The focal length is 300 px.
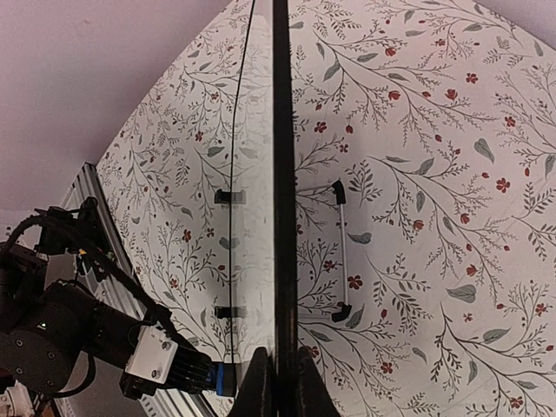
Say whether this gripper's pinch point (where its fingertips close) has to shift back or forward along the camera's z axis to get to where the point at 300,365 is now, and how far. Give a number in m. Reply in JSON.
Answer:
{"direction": "back", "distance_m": 0.018}

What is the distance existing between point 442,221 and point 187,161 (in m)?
0.383

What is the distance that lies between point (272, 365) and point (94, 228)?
0.594 metres

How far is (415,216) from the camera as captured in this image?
299 millimetres

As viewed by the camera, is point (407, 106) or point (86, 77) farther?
point (86, 77)

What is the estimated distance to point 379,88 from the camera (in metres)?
0.348

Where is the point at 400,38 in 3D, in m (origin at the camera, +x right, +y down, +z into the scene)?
(0.169, -0.237, 0.347)

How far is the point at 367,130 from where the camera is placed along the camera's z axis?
0.344 metres

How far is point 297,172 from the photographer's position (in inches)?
14.65

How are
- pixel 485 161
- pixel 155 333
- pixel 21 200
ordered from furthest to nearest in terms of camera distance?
1. pixel 21 200
2. pixel 485 161
3. pixel 155 333

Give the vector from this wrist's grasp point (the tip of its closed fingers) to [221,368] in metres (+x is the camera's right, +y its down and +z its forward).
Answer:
(-0.065, 0.123, 0.192)

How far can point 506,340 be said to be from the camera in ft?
0.737

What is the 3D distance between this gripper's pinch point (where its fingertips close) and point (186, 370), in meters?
0.136

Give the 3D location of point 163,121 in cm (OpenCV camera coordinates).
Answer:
(-22.1, -16.4, 51.9)

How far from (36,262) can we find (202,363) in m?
0.185

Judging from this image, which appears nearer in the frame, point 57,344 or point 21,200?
point 57,344

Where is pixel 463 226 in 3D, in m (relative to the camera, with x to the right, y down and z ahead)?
(0.195, 0.020, 0.273)

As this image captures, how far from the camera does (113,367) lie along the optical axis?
17.80 inches

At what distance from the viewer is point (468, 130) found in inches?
11.33

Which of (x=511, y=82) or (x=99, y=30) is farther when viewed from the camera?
(x=99, y=30)

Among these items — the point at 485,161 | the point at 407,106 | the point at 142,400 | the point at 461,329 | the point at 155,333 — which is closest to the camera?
the point at 155,333

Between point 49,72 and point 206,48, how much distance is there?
1.139 feet

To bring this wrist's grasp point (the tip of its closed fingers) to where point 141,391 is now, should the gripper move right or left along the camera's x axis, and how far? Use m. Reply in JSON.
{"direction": "left", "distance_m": 0.130}

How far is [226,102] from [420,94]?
295 millimetres

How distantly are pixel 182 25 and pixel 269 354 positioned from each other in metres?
0.680

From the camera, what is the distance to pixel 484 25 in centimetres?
29.3

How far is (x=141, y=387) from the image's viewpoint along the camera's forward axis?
0.220m
